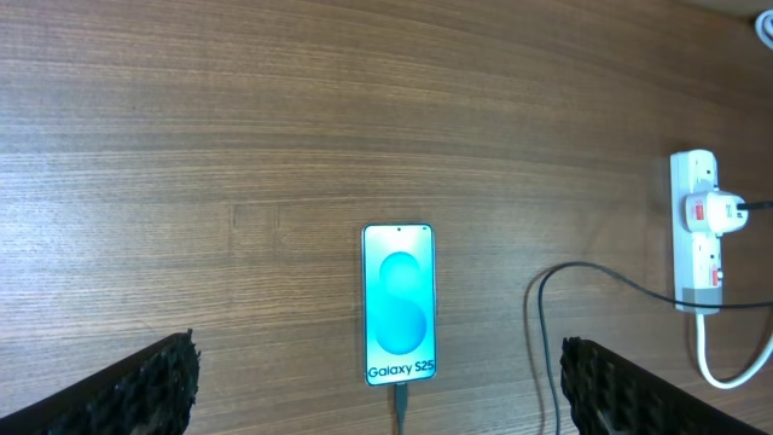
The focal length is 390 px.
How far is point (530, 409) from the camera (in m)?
0.415
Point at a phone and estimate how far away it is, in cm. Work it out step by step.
Pixel: (399, 243)
Endpoints: (398, 223), (400, 382)
Span in the image = sqrt((400 - 398)^2 + (382 - 223)^2) = 159 px
Physical span ≈ 14.6 cm
Depth = focal length * physical span / span in the image = 390 * 14.6 / 159 = 35.8 cm
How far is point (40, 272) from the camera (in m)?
0.282
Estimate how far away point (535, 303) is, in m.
0.425
